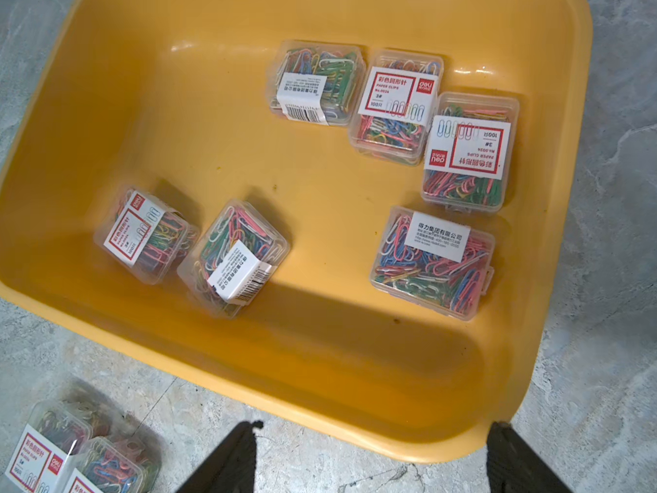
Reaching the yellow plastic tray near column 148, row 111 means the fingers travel 201 mm left, 64 mm up and 258 mm forward.
